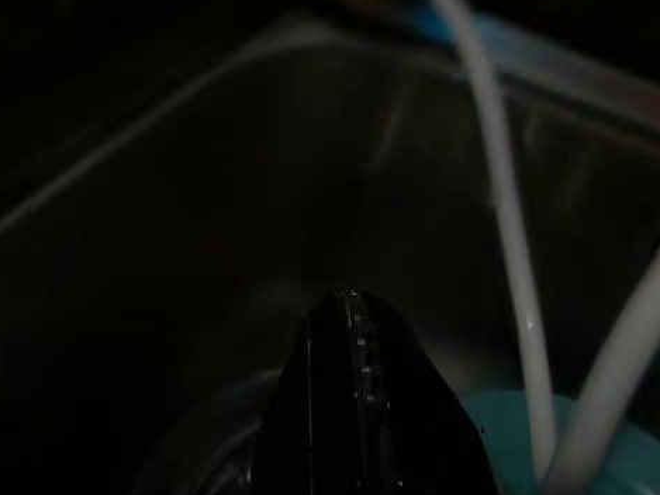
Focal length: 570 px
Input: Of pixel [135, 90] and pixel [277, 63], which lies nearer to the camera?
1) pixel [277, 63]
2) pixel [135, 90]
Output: 2
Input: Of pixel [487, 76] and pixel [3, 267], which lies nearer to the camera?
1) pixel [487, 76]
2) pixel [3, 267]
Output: 2
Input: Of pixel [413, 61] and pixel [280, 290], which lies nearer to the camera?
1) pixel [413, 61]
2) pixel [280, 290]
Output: 1
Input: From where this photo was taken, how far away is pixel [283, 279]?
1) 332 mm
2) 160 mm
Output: 1
